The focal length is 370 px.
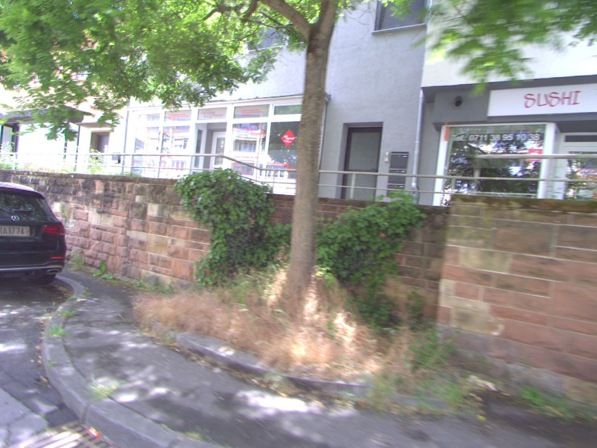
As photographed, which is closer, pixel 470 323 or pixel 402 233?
pixel 470 323

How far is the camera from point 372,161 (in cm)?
938

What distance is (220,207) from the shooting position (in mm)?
5630

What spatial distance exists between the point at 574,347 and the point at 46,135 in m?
5.18

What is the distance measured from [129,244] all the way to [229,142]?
4.84 meters

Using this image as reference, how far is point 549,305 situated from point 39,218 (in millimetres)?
6566

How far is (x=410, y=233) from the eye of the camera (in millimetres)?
5560

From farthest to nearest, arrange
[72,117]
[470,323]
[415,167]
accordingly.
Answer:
[415,167] → [470,323] → [72,117]

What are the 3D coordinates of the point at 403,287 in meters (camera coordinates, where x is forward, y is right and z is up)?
(5.59, 1.57, -0.92)

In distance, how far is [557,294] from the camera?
3.61 meters

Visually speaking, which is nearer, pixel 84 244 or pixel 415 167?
pixel 84 244

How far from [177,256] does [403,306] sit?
11.9 ft

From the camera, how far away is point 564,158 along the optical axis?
12.5 feet

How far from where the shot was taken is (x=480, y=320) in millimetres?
3876

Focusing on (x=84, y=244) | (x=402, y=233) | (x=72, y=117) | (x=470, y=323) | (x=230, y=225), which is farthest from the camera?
(x=84, y=244)

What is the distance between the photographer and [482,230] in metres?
3.93

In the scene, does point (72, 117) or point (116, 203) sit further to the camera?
point (116, 203)

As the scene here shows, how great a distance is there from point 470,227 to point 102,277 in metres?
6.19

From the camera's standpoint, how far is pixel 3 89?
5104 millimetres

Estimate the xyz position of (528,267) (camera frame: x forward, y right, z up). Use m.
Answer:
(3.72, 2.24, -0.41)

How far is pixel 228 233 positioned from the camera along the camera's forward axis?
18.5 feet

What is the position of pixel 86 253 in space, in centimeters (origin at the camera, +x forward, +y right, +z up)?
(715, -426, -57)

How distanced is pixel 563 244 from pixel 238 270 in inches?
164
